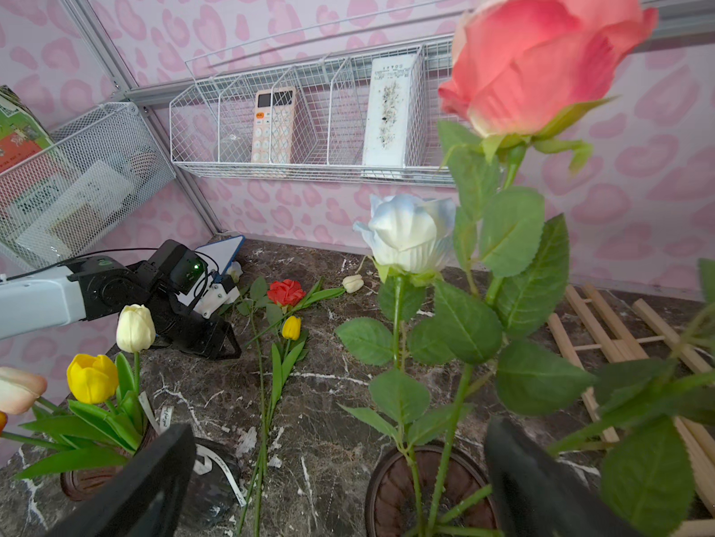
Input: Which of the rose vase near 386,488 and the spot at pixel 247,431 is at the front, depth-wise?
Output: The rose vase near 386,488.
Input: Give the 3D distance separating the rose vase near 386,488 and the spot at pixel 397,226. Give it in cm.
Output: 19.2 centimeters.
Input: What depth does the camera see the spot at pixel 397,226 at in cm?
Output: 19.9 centimeters.
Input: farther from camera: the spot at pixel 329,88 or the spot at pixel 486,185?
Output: The spot at pixel 329,88.
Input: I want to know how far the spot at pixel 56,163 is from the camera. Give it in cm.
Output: 53.5 centimeters.
